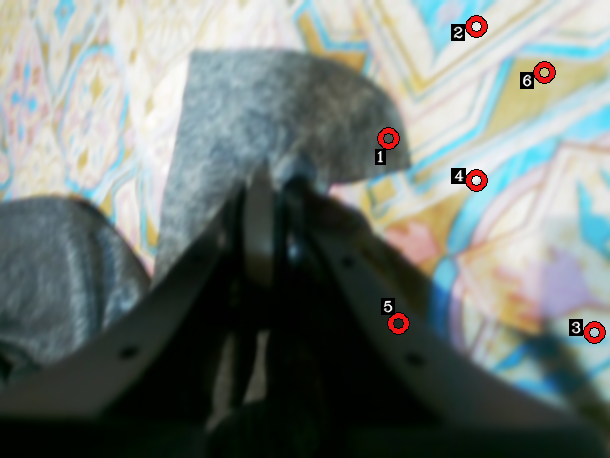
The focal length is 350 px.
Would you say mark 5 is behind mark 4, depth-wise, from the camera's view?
No
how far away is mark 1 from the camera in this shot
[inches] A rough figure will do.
4 in
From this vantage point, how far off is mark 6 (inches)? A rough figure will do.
3 in
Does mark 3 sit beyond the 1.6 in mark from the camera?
Yes
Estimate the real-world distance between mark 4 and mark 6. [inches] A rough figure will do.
1 in
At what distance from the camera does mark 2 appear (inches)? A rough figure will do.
3 in
